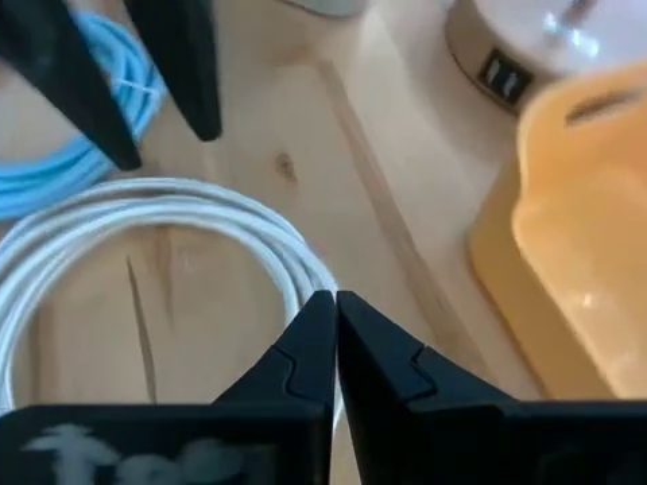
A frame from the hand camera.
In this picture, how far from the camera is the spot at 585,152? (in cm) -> 21
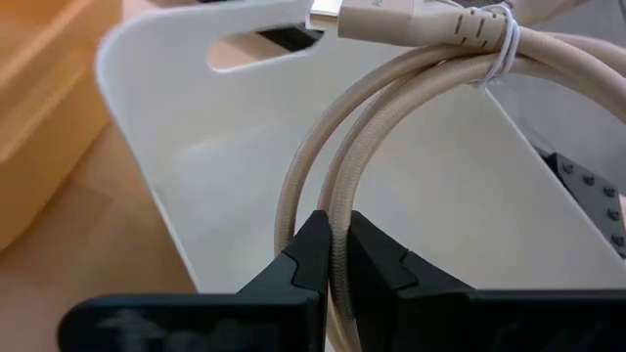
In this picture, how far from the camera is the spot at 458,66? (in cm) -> 9
